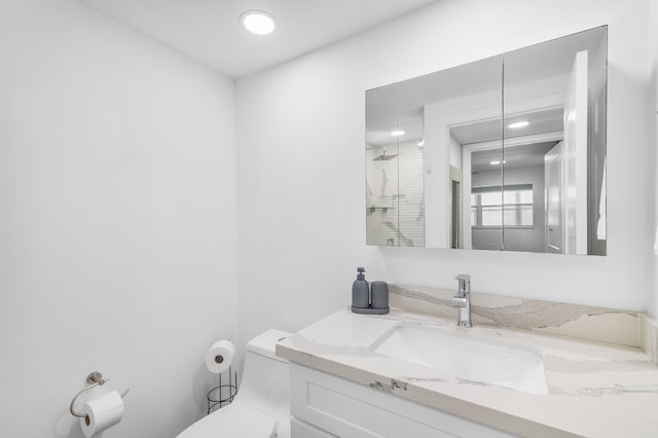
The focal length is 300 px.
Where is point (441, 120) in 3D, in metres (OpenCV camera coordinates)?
(0.47, -0.41, 1.25)

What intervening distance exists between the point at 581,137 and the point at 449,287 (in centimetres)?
71

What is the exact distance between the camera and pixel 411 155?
1.33 m

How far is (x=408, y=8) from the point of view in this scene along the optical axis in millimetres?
1327

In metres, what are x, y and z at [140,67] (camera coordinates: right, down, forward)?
(-0.93, -0.75, 1.49)

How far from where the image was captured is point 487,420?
676 millimetres

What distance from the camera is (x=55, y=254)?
1.21 m

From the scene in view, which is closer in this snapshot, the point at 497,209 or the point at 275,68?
the point at 497,209

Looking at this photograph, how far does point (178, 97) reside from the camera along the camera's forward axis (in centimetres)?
167

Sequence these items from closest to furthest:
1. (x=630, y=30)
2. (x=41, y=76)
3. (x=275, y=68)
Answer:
(x=630, y=30), (x=41, y=76), (x=275, y=68)

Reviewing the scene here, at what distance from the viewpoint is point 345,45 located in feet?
5.06

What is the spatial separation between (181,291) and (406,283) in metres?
1.22

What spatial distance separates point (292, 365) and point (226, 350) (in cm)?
78

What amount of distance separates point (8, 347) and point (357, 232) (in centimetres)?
142

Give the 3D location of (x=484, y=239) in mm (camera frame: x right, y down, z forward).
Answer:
(610, 78, 1180)

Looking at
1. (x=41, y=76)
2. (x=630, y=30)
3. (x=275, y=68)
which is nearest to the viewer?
(x=630, y=30)

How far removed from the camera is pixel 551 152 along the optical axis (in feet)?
3.47

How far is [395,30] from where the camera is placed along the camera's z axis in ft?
4.56

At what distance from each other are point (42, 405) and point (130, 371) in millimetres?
318

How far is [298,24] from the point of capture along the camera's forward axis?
143cm

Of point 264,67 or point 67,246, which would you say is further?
point 264,67

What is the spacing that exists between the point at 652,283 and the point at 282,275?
1.54 meters
